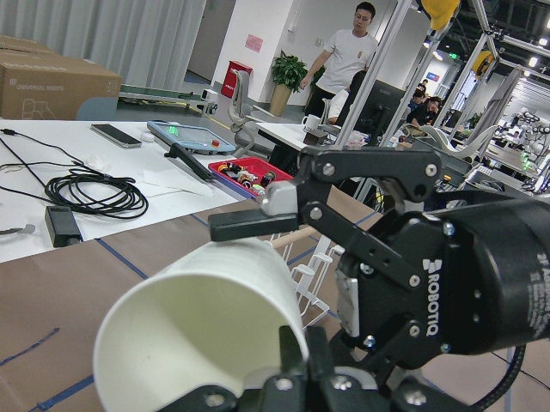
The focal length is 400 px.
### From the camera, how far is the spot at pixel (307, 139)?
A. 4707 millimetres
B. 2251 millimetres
B. 2251 millimetres

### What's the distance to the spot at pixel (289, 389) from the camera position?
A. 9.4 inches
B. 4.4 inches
B. 4.4 inches

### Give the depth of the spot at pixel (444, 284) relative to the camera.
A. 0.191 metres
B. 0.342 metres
A. 0.191 metres

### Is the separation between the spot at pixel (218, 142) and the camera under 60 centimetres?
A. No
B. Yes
A. No

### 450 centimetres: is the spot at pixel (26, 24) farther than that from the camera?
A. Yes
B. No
B. No

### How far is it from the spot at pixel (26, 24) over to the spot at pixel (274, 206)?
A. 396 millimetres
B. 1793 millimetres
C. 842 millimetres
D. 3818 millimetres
D. 3818 millimetres

